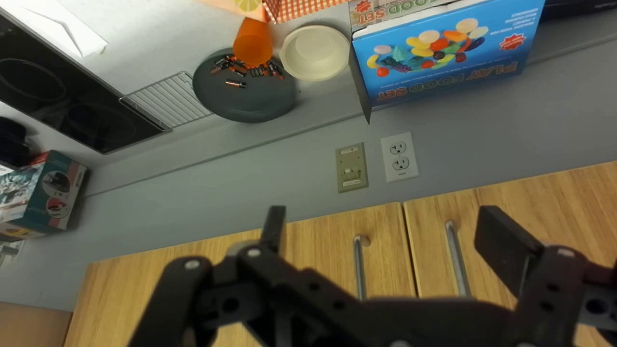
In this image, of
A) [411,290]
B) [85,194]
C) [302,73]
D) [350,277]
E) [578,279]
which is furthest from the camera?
[85,194]

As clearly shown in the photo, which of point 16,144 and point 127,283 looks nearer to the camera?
point 127,283

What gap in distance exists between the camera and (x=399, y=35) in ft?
1.85

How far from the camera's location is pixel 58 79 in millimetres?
876

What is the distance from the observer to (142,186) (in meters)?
1.11

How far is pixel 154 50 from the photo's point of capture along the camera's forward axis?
805mm

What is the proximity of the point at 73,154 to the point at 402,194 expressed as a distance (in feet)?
3.55

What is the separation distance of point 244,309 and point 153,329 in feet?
0.12

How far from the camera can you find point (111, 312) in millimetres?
443

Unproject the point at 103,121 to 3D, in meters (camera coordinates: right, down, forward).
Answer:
(-0.596, -0.152, 1.025)

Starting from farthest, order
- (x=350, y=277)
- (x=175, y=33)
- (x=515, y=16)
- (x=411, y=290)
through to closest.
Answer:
(x=175, y=33) > (x=515, y=16) > (x=350, y=277) > (x=411, y=290)

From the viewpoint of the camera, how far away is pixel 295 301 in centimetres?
8.8

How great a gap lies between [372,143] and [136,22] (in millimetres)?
569

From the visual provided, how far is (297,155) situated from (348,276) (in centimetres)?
59.4

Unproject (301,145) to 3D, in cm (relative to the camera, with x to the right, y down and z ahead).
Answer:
(-2.0, -7.4, 90.6)

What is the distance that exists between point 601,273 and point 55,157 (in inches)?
54.85

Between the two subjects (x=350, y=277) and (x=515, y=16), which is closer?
(x=350, y=277)

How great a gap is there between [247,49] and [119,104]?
46.9 centimetres

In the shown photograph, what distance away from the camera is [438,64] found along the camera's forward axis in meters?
0.62

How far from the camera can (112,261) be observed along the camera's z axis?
1.582 feet

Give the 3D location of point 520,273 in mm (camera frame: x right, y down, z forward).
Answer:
(76, 36, 127)

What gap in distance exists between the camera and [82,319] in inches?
18.10
